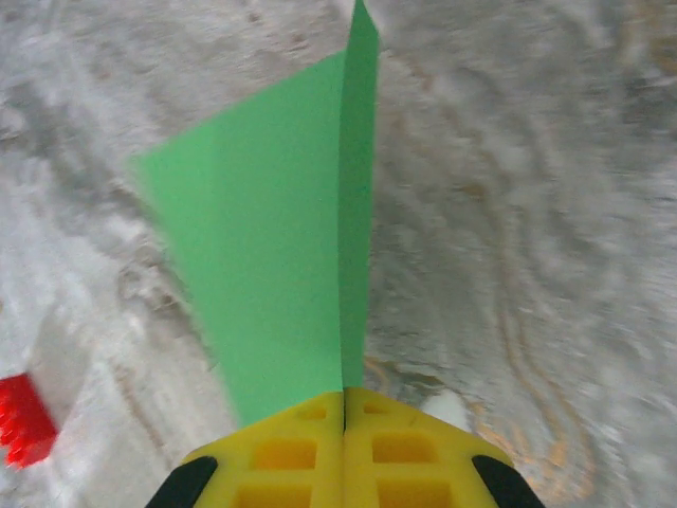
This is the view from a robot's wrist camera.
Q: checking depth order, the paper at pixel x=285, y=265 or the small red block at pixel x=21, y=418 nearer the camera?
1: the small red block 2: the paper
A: 2: the paper
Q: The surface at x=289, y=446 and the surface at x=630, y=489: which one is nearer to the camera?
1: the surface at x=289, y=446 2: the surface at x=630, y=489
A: 1: the surface at x=289, y=446
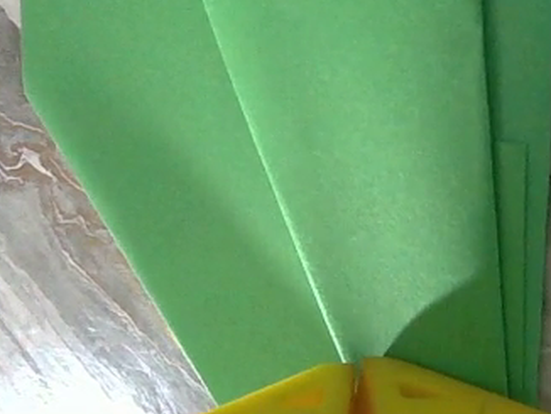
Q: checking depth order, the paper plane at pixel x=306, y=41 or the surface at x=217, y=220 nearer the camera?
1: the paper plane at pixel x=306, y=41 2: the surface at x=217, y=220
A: 1: the paper plane at pixel x=306, y=41
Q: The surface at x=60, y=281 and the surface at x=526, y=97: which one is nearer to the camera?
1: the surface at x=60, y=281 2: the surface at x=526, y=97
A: 2: the surface at x=526, y=97
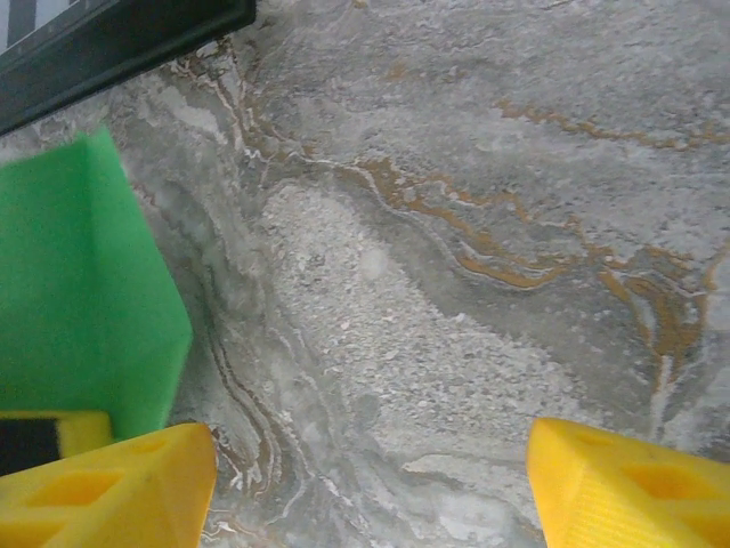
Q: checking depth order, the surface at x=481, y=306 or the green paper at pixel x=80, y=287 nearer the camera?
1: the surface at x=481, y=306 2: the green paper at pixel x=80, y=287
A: 1: the surface at x=481, y=306
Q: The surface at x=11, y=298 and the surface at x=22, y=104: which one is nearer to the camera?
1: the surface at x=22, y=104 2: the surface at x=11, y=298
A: 2: the surface at x=11, y=298
